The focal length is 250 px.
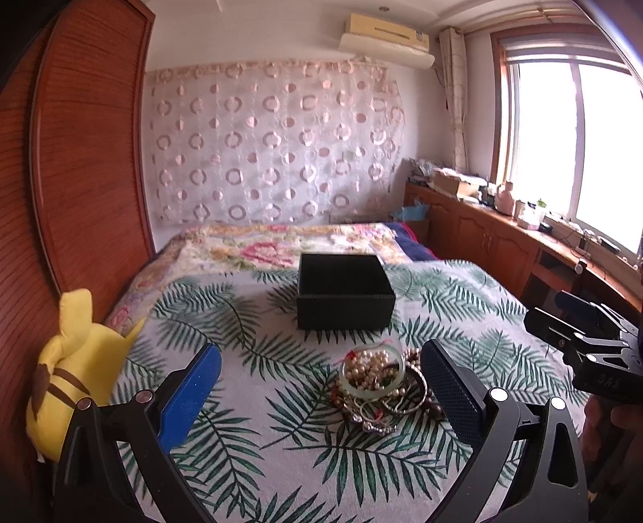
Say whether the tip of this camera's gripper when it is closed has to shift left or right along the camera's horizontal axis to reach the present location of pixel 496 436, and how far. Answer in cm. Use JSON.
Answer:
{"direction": "right", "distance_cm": 4.9}

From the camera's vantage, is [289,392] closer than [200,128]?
Yes

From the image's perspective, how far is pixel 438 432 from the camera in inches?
7.64

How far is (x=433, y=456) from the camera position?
0.17 meters

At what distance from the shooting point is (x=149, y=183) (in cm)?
171.9

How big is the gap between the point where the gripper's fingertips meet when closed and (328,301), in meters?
0.18

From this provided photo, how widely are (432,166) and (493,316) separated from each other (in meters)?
2.07

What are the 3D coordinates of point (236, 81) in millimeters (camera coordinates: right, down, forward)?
(-699, -1590, 1499)

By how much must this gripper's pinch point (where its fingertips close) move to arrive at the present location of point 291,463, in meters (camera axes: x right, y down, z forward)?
(-0.026, 0.134, 0.042)

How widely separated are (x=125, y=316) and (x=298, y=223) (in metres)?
1.78

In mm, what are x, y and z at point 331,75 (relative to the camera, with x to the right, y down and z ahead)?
(89, -1705, 1613)

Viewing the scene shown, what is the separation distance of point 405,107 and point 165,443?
2.57m

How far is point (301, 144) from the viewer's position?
1.89 meters

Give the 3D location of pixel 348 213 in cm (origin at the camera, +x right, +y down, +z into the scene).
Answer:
(25.5, -56.3, 226.0)

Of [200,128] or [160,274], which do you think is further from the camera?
[200,128]

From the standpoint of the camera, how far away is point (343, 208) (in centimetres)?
223.2

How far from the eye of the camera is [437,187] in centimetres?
181.6

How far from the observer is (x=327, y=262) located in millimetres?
413

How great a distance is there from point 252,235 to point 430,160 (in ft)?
6.25

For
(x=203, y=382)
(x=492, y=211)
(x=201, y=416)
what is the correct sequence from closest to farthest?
1. (x=203, y=382)
2. (x=201, y=416)
3. (x=492, y=211)

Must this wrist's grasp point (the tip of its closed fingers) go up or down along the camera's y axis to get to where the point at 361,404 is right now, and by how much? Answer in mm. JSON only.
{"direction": "down", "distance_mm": 100}

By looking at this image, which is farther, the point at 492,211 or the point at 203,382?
the point at 492,211

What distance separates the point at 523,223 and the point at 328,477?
1.60 metres

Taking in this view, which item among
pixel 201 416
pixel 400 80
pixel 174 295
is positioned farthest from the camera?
pixel 400 80

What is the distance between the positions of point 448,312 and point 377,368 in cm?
19.1

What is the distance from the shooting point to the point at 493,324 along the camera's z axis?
336 mm

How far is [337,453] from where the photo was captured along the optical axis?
0.18 metres
